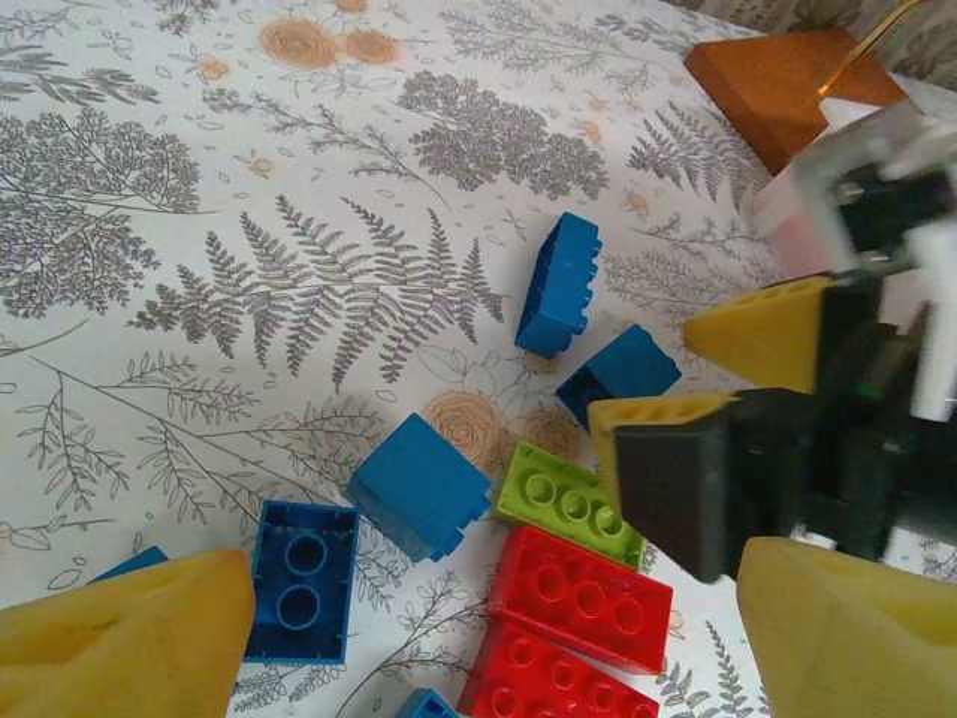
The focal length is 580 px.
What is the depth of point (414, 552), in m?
0.209
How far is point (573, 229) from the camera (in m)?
0.279
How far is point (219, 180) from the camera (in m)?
0.265
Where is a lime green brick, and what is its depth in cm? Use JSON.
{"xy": [554, 494], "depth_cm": 23.5}
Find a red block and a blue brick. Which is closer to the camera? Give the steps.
Red block: at (579, 599), depth ≈ 21.2 cm
Blue brick: at (304, 561), depth ≈ 19.0 cm
Comparison: 19.0 < 21.2
Answer: blue brick
